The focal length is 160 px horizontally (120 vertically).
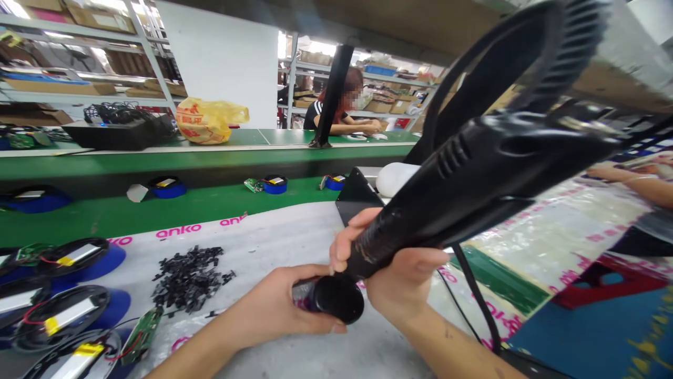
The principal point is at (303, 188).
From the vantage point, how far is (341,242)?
0.470 ft

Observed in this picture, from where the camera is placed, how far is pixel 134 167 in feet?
1.605

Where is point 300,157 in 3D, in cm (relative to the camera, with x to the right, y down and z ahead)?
(-1.1, -18.0, 72.2)

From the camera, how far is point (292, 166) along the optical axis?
2.323ft

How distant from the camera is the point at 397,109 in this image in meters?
2.313

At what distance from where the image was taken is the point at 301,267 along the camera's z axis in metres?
0.196

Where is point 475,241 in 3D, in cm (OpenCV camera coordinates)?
(37.3, 15.4, 35.4)

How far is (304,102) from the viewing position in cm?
173.7

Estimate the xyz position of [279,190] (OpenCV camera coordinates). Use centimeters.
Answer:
(-6.1, 0.6, 42.3)

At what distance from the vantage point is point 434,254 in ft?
0.262

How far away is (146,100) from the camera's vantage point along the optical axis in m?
1.282

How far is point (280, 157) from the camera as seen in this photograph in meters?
0.698
